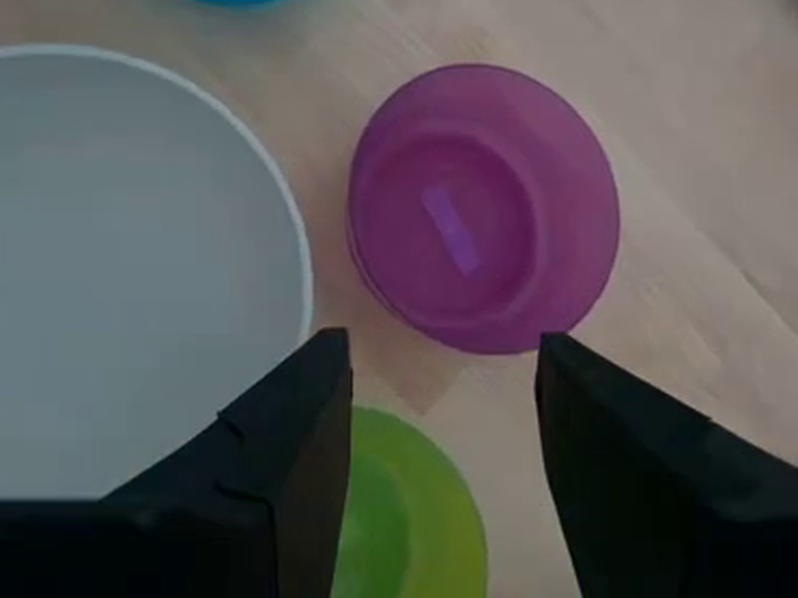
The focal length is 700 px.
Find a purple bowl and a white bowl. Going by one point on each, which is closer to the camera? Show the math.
Purple bowl: pixel (485, 224), depth ≈ 32.6 cm
White bowl: pixel (31, 291), depth ≈ 27.1 cm
Depths: 27.1 < 32.6
Answer: white bowl
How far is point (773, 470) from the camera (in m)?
0.063
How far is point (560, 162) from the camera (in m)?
0.315
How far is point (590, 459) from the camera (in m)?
0.083
